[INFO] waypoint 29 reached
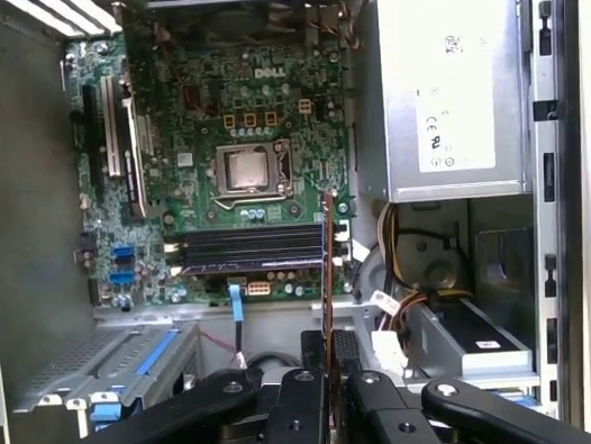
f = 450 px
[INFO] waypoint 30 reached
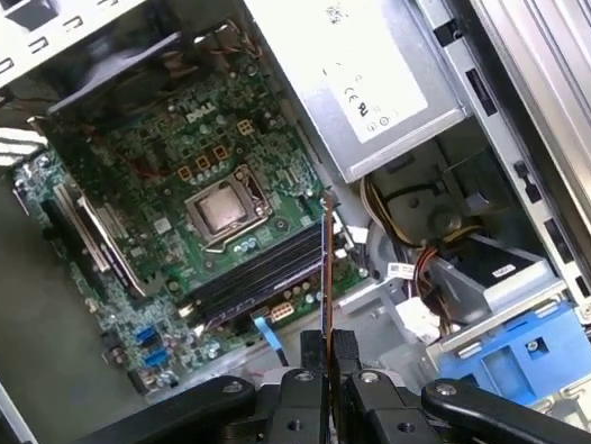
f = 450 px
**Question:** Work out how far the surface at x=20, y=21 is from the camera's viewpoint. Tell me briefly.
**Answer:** About 37.1cm.

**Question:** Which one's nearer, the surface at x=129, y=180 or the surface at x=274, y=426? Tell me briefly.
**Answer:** The surface at x=274, y=426, by the look of it.

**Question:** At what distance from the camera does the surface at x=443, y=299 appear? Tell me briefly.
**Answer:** Roughly 40.1cm from the viewpoint.

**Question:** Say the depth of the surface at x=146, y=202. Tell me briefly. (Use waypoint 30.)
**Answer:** Maybe 40.1cm.

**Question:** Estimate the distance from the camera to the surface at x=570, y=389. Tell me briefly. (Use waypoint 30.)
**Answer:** Roughly 25.9cm from the viewpoint.

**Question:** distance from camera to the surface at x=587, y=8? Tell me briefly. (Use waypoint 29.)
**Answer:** Maybe 22.6cm.

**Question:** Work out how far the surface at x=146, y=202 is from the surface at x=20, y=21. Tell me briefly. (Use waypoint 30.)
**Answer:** 18.7cm

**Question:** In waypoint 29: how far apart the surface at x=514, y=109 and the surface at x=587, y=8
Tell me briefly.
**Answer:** Close to 5.9cm.

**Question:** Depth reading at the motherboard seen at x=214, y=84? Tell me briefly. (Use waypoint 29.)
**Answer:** Close to 38.7cm.

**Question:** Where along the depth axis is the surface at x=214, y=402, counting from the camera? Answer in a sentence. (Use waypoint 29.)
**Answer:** I'd say 10.3cm.

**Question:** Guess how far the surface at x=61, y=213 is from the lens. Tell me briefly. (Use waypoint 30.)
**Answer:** About 40.2cm from the camera.

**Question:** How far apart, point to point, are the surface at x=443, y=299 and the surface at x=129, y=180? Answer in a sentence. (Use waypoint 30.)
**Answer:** They're about 30.3cm apart.

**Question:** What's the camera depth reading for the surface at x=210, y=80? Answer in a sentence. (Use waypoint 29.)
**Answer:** I'd estimate 38.9cm.

